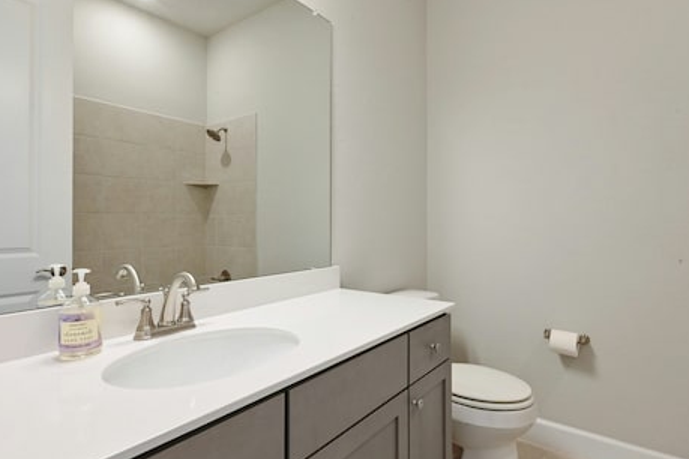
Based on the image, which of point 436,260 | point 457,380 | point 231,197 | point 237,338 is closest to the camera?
point 237,338

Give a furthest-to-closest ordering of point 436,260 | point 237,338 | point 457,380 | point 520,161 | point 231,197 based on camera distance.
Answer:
point 436,260 > point 520,161 > point 457,380 > point 231,197 > point 237,338

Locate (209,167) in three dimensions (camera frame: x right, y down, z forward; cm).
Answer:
(-41, -19, 122)

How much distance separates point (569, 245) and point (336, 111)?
48.1 inches

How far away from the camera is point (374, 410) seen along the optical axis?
0.94 metres

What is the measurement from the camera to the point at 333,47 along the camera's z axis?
1.61m

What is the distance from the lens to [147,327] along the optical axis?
97 centimetres

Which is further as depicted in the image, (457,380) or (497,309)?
(497,309)

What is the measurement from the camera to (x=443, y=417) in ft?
4.11

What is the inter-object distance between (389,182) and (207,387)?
142 cm

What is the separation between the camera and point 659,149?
1500 mm

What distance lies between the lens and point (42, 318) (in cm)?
87

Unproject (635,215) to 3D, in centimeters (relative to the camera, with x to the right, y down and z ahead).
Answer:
(125, -6, 156)

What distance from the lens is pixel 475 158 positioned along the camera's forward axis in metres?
2.03

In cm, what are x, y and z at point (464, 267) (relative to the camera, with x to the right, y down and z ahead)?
(66, 21, 208)

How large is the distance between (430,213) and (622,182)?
3.12 ft

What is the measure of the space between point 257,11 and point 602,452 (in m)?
2.27

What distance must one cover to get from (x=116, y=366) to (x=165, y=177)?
513mm

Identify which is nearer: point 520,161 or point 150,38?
point 150,38

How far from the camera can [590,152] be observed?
167 centimetres

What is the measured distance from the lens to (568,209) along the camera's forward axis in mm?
1732

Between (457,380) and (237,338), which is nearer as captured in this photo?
(237,338)

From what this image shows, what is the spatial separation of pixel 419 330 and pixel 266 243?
1.96 ft
